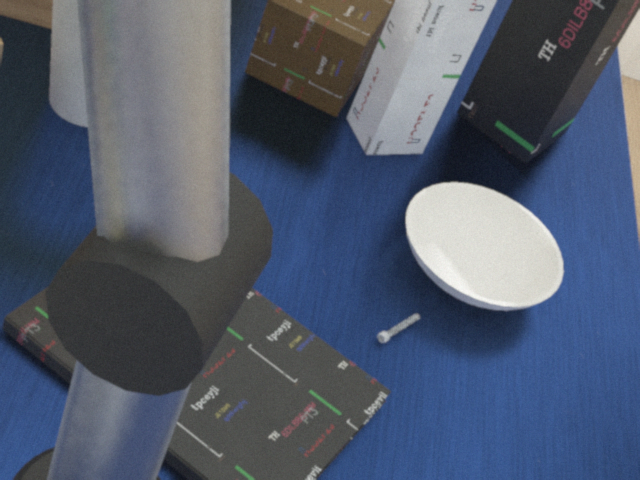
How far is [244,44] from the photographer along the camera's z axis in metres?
0.823

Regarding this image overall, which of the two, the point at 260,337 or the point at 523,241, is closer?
the point at 260,337

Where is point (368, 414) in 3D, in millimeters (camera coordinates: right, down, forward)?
(26, 93, 603)

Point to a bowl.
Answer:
[483, 246]

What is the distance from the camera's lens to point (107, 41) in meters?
0.307

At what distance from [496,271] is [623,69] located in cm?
200.7

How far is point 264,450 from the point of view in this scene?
566 mm

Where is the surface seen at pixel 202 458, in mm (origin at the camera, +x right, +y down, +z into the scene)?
(-57, 107, 552)

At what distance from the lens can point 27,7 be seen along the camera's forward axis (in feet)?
2.481

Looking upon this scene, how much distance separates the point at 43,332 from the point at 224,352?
9.5cm

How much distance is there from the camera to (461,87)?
87.0cm

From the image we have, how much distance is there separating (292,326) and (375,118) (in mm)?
191

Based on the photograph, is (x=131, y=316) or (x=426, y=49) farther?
(x=426, y=49)

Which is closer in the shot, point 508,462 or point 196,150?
point 196,150

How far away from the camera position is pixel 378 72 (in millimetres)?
753

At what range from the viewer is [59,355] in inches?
22.40

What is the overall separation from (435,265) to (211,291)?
36.8 cm

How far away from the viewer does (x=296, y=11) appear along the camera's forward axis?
75.5 cm
